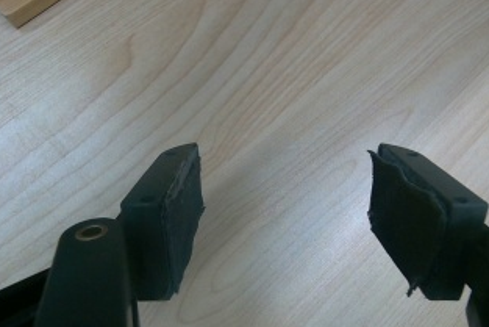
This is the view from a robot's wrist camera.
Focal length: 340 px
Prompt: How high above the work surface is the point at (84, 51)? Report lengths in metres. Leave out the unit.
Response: 0.000

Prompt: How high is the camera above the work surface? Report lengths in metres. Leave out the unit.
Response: 0.179

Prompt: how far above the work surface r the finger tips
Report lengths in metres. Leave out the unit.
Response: 0.075

